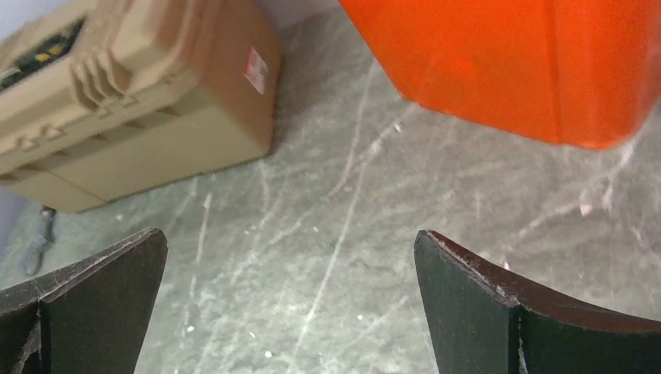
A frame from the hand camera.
With the spot at (154, 279) set to zero depth, the spot at (583, 157) sits at 22.6 centimetres.
The distance from the camera to the spot at (171, 42) is 39.1 centimetres.
The depth of the spot at (283, 186) exceeds that of the spot at (431, 171) by 8.3 centimetres.
The spot at (307, 104) appears at a camera distance of 55.9 centimetres.
The z-distance from the camera to the spot at (289, 253) is 45.7 centimetres.
The estimated distance from the spot at (283, 186) to the spot at (289, 253) is 8.8 centimetres.
